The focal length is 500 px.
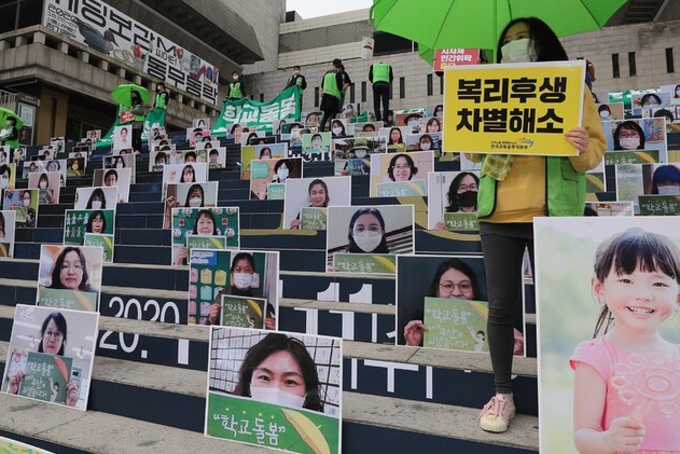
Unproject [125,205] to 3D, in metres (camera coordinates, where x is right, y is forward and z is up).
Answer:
(-3.05, 6.99, 0.32)

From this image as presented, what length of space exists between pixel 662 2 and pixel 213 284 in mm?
27268

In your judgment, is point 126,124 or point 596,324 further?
point 126,124

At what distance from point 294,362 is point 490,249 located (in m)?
0.98

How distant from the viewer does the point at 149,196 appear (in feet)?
24.7

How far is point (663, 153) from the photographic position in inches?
221

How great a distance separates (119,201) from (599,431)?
6.62 m

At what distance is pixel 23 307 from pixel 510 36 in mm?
2988

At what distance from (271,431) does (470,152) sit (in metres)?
1.49

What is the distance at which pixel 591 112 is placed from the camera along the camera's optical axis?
207 centimetres

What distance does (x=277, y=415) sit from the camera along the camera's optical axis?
2251 mm

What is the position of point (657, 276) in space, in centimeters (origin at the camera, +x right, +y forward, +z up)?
(106, 173, -16)

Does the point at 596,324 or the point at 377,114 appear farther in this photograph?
the point at 377,114

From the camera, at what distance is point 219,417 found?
7.79 ft

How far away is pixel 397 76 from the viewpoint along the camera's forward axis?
23.1 metres

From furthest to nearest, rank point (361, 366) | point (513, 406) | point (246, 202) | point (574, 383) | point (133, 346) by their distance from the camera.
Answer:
1. point (246, 202)
2. point (133, 346)
3. point (361, 366)
4. point (513, 406)
5. point (574, 383)

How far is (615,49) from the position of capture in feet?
64.0

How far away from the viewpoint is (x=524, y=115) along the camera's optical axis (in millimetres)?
2014

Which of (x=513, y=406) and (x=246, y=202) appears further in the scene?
(x=246, y=202)

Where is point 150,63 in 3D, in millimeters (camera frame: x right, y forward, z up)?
(-8151, 20694, 7042)

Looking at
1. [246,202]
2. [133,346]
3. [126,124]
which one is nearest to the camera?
[133,346]

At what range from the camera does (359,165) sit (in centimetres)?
701

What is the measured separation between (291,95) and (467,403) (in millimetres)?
11876
